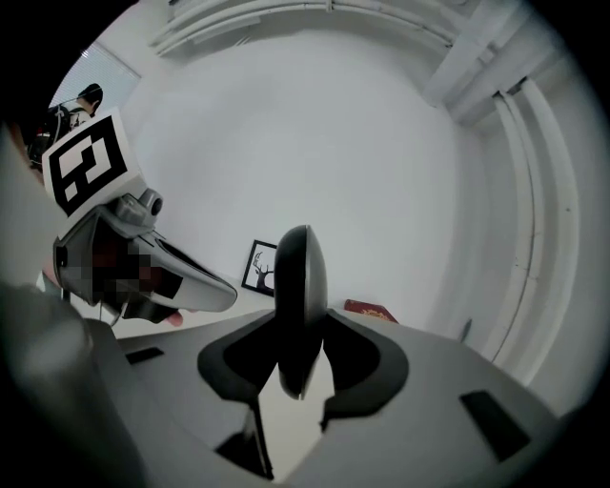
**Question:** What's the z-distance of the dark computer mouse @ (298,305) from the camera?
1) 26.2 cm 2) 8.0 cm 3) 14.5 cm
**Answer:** 2

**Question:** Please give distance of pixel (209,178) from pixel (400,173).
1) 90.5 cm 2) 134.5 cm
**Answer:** 1

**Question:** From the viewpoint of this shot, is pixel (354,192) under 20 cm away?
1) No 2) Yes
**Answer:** 1

